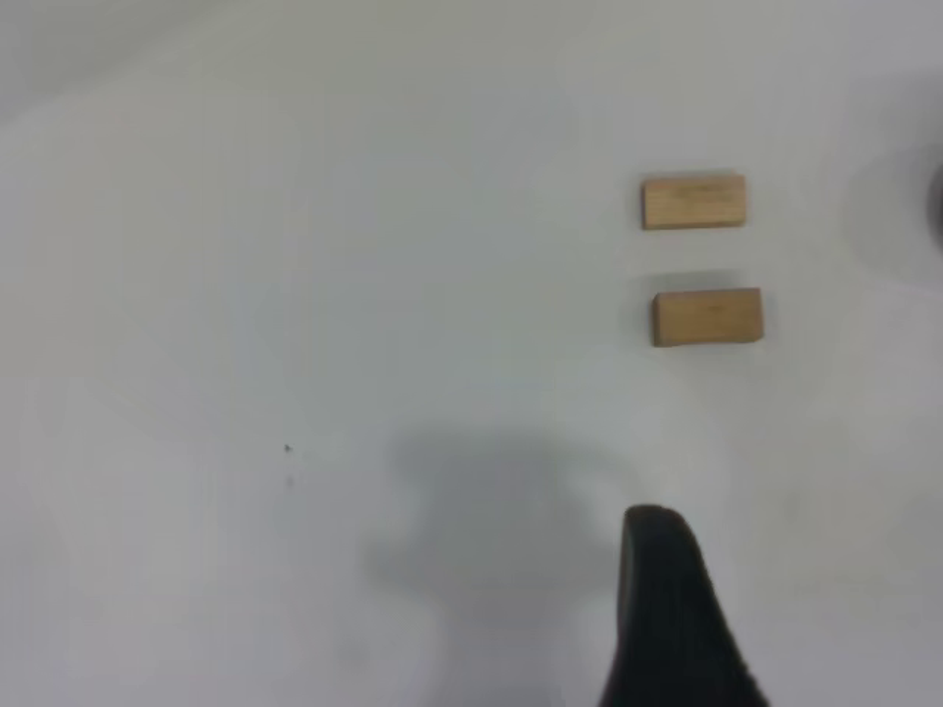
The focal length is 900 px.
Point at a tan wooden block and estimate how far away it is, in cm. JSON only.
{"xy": [715, 315], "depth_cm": 54.5}
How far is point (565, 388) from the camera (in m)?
0.58
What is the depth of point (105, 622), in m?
0.58
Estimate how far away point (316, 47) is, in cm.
62.0
